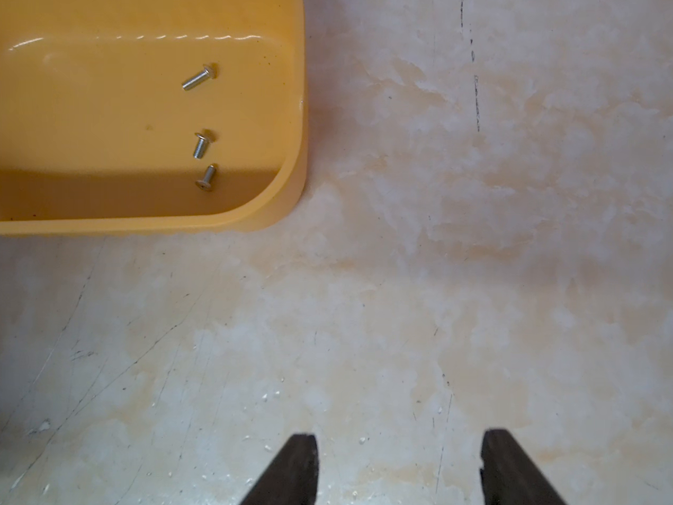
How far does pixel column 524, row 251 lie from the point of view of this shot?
Pixel column 524, row 251 sits about 23.8 centimetres away.
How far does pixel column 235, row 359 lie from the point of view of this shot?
Pixel column 235, row 359 sits about 25.2 centimetres away.
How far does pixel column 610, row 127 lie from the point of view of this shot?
Pixel column 610, row 127 sits about 24.3 centimetres away.
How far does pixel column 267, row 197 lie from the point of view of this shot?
Pixel column 267, row 197 sits about 19.6 centimetres away.
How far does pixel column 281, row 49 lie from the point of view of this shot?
Pixel column 281, row 49 sits about 27.9 centimetres away.
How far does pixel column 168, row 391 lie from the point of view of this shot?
Pixel column 168, row 391 sits about 25.4 centimetres away.
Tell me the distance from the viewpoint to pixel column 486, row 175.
Somewhere near 25.0 centimetres.
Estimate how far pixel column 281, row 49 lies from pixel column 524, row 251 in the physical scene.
My estimate is 22.7 centimetres.
